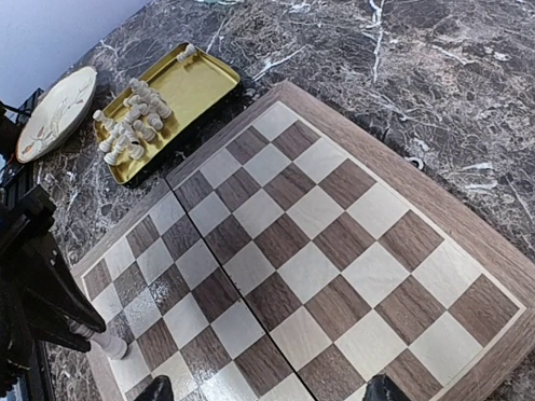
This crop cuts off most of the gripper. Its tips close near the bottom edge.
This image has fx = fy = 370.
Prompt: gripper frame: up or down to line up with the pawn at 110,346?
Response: down

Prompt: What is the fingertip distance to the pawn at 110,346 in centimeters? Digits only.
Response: 19.6

